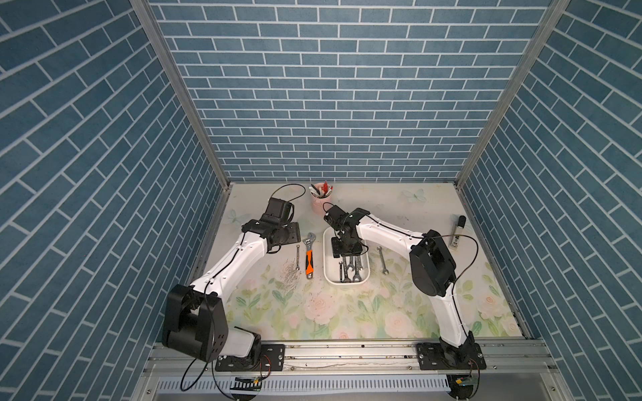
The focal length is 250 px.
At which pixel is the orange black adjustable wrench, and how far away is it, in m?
(311, 237), 1.017 m
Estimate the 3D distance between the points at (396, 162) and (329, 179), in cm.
33.7
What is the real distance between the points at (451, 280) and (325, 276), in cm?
41.9
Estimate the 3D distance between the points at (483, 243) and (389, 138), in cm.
62.0
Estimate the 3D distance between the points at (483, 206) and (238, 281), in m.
1.056
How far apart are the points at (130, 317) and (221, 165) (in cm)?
70.8
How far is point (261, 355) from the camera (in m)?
0.751
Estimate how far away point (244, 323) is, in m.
0.819
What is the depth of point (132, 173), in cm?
68.4
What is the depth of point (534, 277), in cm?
81.2
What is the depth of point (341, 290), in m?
0.893
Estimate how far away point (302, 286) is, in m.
0.897
